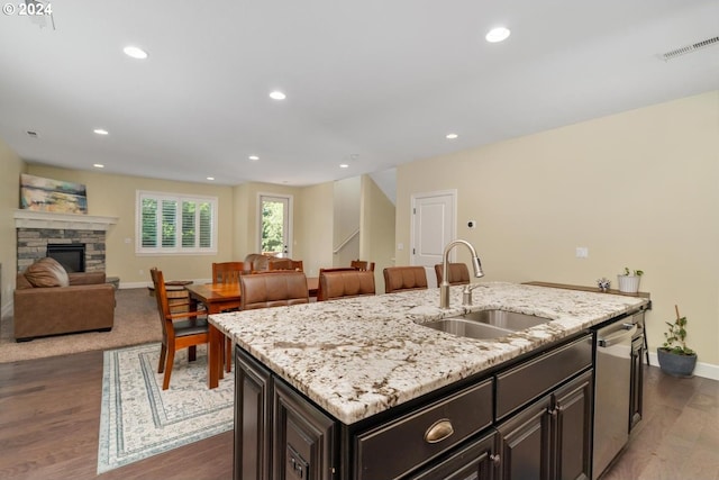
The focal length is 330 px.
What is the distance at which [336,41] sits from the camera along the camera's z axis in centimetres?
233

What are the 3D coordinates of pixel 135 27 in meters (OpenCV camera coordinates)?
(-1.49, -1.41, 2.21)

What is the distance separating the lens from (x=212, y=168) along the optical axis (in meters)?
6.70

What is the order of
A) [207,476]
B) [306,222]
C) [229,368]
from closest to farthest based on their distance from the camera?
1. [207,476]
2. [229,368]
3. [306,222]

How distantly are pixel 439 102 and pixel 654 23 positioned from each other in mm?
1639

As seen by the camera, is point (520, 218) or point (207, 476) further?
point (520, 218)

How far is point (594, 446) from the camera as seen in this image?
163 centimetres

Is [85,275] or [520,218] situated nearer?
[520,218]

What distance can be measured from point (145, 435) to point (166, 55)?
268 cm

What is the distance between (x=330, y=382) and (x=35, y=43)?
129 inches

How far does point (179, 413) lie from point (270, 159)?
173 inches

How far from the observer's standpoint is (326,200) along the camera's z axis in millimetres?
8109

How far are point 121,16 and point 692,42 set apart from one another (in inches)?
150

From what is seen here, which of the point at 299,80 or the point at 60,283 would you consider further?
the point at 60,283

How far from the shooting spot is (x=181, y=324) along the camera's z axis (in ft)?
10.0

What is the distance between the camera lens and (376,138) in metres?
4.58

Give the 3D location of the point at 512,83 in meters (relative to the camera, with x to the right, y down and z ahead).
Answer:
(1.35, -1.37, 2.94)

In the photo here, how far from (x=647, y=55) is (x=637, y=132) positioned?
4.36 feet

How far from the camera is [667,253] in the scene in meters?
3.37

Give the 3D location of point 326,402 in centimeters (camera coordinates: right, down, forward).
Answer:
(-8, 38, 77)

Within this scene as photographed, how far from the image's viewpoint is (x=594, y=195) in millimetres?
3842

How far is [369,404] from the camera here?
75 centimetres

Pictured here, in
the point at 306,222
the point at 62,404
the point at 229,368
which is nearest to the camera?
the point at 62,404
